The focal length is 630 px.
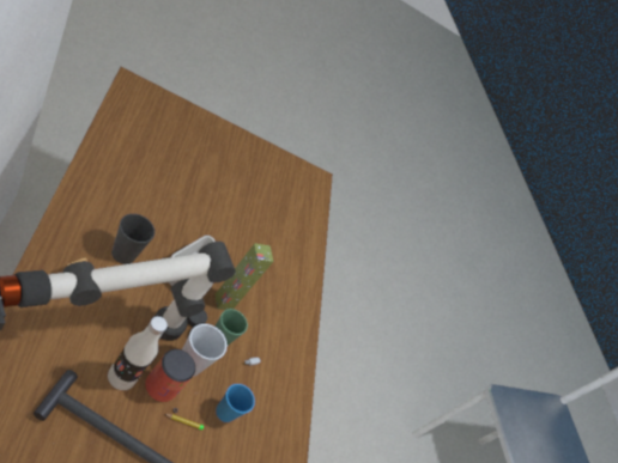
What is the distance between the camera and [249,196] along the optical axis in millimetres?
1834

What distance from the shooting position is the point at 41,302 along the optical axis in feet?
3.496

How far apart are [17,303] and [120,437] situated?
1.106 ft

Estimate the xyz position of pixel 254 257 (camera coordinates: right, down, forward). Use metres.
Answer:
(-0.123, 0.059, 1.396)

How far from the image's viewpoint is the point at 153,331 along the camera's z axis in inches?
44.45

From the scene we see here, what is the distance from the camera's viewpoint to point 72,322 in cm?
129.6

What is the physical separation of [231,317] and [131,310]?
0.752 feet

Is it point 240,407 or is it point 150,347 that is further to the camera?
point 240,407

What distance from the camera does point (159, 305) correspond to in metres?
1.440

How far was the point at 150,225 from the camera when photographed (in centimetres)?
143.8

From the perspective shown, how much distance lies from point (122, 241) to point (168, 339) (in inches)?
9.59

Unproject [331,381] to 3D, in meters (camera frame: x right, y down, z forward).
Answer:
(0.089, 0.616, 2.559)

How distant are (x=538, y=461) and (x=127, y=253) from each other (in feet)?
5.423

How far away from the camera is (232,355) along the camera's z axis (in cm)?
146.2

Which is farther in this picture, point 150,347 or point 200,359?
point 200,359

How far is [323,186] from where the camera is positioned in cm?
205.3
